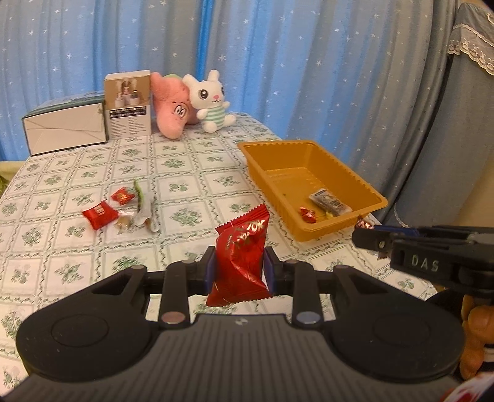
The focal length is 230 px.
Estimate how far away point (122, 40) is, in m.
0.640
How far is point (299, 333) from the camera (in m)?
0.053
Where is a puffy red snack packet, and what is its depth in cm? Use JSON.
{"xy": [239, 263], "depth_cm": 13.1}
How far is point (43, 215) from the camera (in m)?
0.318
